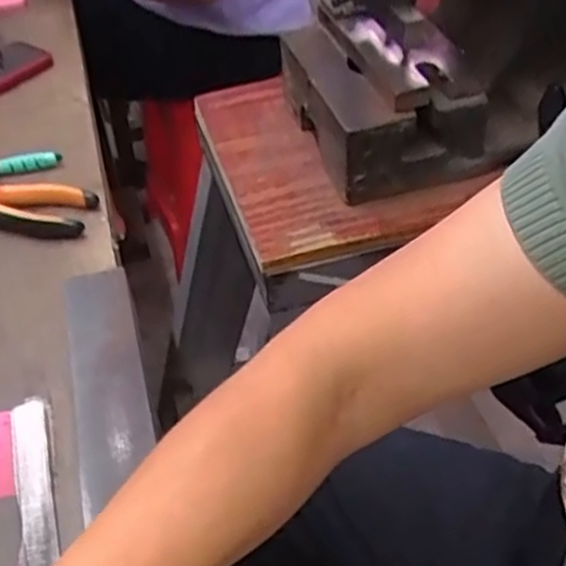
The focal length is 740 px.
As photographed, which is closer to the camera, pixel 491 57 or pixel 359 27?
pixel 491 57

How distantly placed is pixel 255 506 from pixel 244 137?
49.8 cm

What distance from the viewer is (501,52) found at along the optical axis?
25.80 inches

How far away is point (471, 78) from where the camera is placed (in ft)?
2.16

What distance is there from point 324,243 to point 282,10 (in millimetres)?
698

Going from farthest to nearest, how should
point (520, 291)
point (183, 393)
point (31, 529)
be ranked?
point (183, 393)
point (31, 529)
point (520, 291)

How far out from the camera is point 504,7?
0.63 meters

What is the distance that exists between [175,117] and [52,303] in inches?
32.46

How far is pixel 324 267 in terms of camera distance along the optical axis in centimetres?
65.9

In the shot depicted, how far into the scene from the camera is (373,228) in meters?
0.66

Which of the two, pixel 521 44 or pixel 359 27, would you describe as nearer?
pixel 521 44

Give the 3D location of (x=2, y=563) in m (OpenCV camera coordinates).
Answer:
(-0.156, 0.156, 0.402)

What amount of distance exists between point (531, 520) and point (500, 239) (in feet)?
1.01

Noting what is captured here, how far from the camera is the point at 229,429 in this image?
0.35 m

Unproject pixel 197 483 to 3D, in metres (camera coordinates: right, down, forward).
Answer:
(-0.039, 0.091, 0.338)

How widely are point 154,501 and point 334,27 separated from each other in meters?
0.56

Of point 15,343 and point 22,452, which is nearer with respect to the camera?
point 22,452

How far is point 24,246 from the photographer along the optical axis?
61.1cm

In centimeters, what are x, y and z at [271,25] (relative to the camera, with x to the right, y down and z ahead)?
(-2.1, -42.6, 123.0)

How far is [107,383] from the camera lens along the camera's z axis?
0.50 meters

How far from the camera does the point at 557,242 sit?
317mm

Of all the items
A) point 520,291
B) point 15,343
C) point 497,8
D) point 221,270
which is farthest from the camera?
point 221,270

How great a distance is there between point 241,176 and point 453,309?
0.41 meters
